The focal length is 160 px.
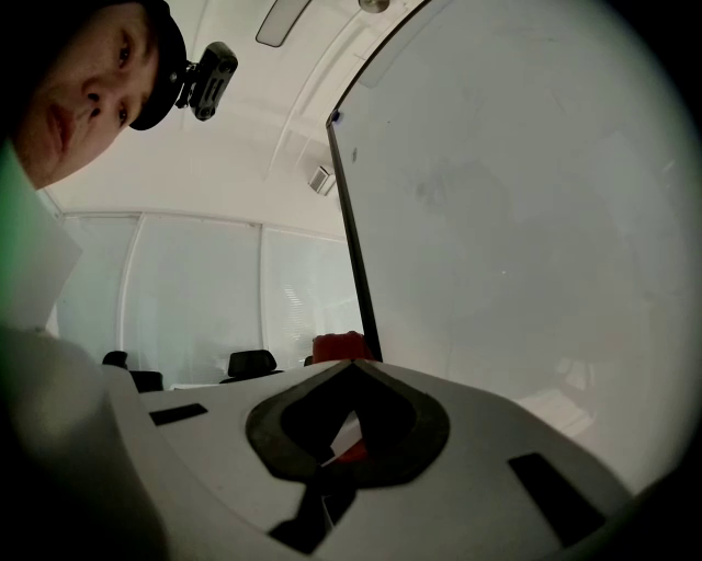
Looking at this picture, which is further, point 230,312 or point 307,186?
point 307,186

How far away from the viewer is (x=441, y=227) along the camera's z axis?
110 millimetres

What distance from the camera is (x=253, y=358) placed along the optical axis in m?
1.047

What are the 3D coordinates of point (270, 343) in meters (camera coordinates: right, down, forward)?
(-0.668, 0.523, 1.238)

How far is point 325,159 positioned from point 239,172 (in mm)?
1325

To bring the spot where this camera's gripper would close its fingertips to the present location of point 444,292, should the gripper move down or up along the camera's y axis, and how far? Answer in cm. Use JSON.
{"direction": "up", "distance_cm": 4.4}

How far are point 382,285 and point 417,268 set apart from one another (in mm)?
43

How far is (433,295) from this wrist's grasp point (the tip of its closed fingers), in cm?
8.1

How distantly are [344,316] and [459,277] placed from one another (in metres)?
1.690

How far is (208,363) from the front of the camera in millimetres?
924

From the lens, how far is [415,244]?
0.428 feet

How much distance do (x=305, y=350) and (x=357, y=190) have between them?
4.795 ft

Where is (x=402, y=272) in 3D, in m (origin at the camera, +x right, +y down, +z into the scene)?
(0.044, -0.007, 0.143)

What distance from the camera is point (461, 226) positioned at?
98 mm

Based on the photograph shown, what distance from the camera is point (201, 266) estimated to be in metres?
1.091

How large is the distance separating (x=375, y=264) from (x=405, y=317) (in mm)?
62

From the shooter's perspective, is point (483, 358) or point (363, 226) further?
point (363, 226)

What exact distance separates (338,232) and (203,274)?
4.973 feet

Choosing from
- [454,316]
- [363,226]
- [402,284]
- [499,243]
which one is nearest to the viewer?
[499,243]

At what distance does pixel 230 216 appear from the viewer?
1.326 metres

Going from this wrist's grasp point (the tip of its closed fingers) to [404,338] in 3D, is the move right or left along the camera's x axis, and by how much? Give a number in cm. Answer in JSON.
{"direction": "right", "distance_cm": 5.3}

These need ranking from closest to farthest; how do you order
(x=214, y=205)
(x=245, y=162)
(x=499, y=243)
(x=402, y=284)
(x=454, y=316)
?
(x=499, y=243) < (x=454, y=316) < (x=402, y=284) < (x=214, y=205) < (x=245, y=162)

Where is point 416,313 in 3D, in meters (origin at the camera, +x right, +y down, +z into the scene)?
(0.053, 0.028, 0.130)

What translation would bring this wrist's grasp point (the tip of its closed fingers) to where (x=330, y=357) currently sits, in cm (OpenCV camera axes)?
(-1.3, 2.2, 4.4)

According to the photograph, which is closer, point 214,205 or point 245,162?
point 214,205

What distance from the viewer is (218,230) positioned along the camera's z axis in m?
1.246

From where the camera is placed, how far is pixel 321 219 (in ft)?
6.419
